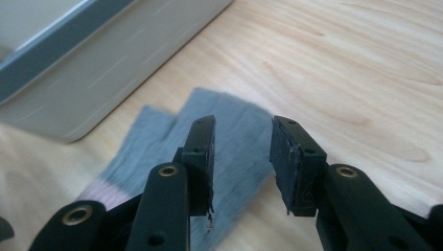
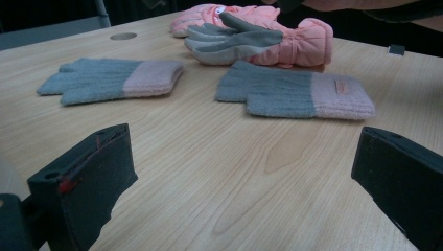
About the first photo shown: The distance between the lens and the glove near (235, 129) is 17.4 cm.
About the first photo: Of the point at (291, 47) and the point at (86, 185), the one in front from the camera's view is the point at (86, 185).
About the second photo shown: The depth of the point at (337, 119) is 22.0 cm.
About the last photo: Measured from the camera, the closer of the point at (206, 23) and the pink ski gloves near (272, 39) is the pink ski gloves near (272, 39).
